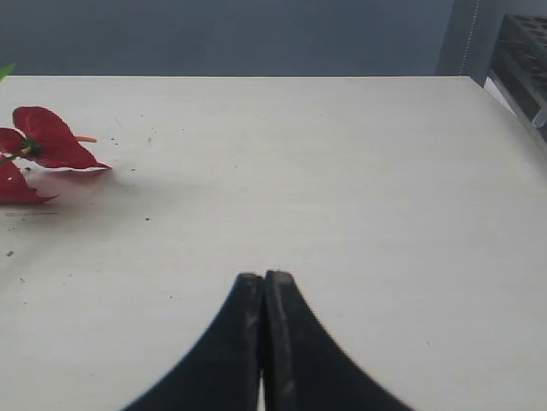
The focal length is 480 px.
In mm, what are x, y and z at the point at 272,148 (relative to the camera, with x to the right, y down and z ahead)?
(-1, -59, 493)

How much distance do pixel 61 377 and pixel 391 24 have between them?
0.803 m

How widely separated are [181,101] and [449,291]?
1.218 feet

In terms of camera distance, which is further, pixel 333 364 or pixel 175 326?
pixel 175 326

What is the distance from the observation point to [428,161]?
1.574 ft

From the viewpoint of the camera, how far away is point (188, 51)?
856mm

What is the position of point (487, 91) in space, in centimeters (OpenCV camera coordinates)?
(27.1, -14.5, 60.9)

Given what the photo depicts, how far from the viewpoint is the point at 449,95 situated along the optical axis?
599mm

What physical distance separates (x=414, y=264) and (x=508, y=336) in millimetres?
77

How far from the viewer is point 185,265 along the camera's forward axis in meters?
0.361

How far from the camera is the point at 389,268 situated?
1.199 ft

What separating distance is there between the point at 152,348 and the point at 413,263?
198 millimetres

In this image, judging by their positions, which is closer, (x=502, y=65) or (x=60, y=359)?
(x=60, y=359)

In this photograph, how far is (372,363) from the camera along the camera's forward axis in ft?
0.993

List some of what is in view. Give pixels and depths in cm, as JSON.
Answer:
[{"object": "red flower", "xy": [25, 152], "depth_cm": 41.2}]

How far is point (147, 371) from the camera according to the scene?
0.294 m

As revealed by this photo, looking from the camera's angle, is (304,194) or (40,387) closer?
(40,387)

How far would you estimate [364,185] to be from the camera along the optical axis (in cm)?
44.6
